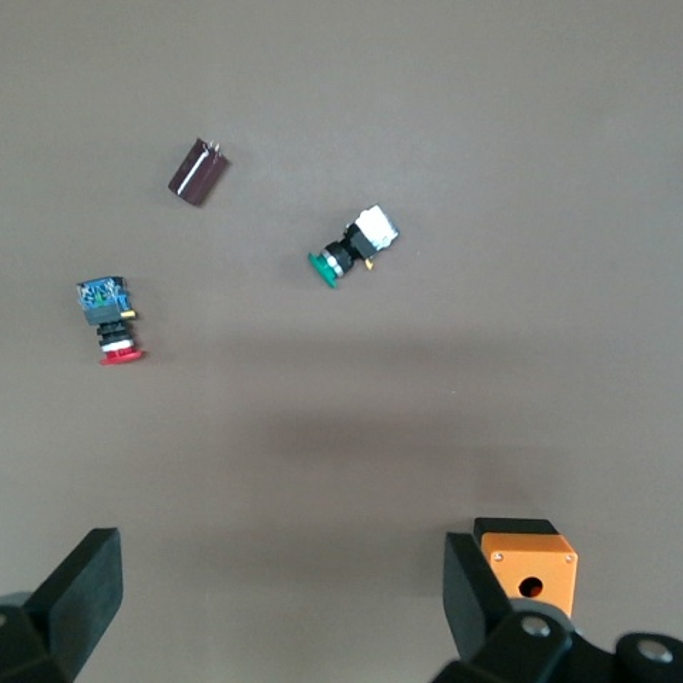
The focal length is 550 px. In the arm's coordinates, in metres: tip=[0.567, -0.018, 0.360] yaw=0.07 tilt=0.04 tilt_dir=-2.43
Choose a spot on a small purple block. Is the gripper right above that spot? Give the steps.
Small purple block: at (204, 164)
Spot straight below the gripper: (321, 352)
Gap right in the picture: about -0.099 m
Gap up in the picture: about 0.169 m
Picture right, in the arm's axes = (cos(yaw), sin(yaw)) = (cos(0.07), sin(0.07)) = (0.998, 0.070)
Picture up, in the arm's axes = (-sin(yaw), cos(yaw)) = (-0.070, 0.998)
Move = gap right * picture right + gap up * picture up = -0.099 * (0.998, 0.070) + 0.169 * (-0.070, 0.998) = (-0.111, 0.162) m
New position = tip + move = (0.567, -0.018) + (-0.111, 0.162) = (0.456, 0.144) m
Length of the move = sqrt((-0.111)^2 + 0.162^2) = 0.196 m
Lined up (within 0.02 m)? 0.196 >= 0.02, so no
